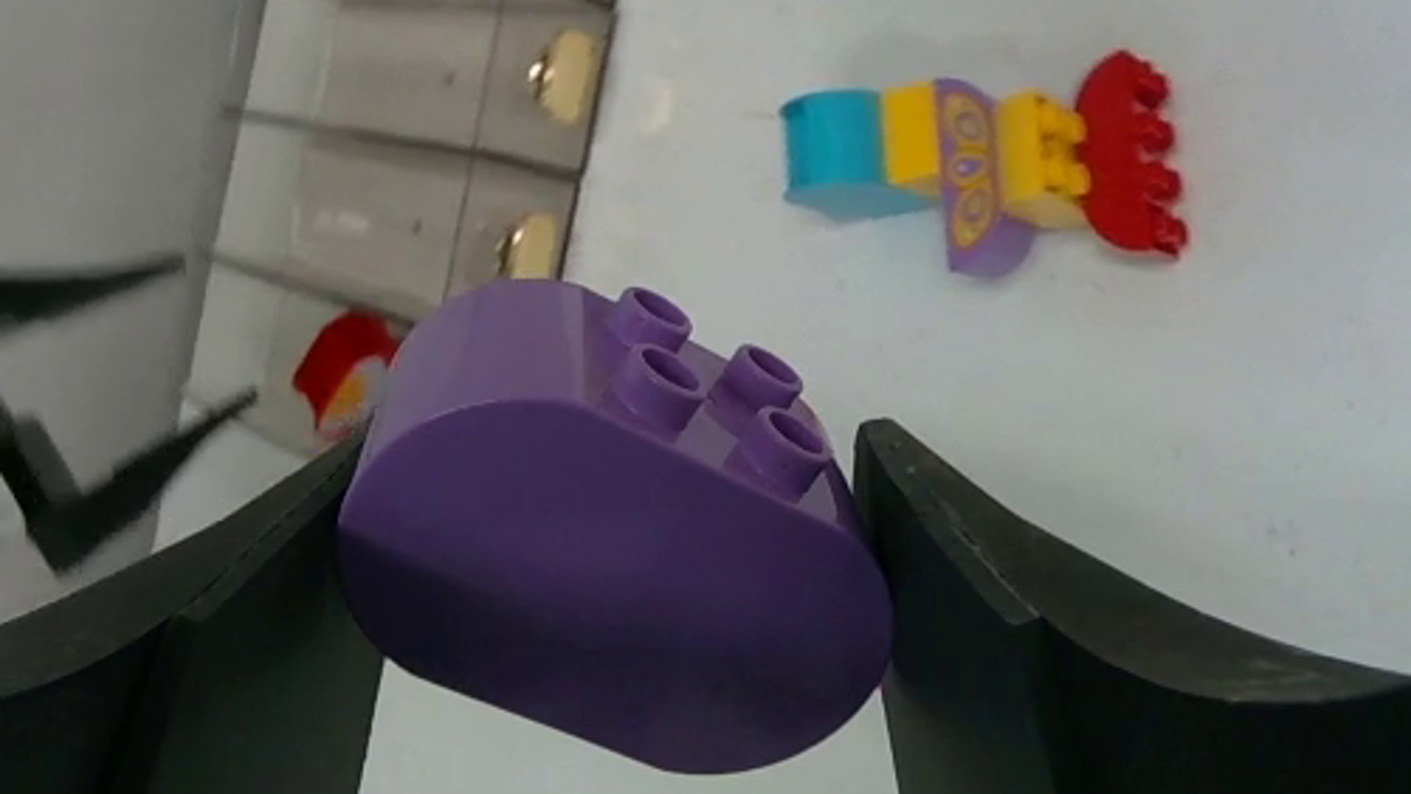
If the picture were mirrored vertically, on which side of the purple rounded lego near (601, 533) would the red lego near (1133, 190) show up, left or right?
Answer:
Right
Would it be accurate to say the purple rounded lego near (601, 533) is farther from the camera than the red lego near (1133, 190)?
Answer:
No
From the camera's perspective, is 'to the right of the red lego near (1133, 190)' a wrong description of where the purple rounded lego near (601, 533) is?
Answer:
Yes
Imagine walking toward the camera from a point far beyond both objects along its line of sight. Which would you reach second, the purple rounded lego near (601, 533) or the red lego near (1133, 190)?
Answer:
The purple rounded lego
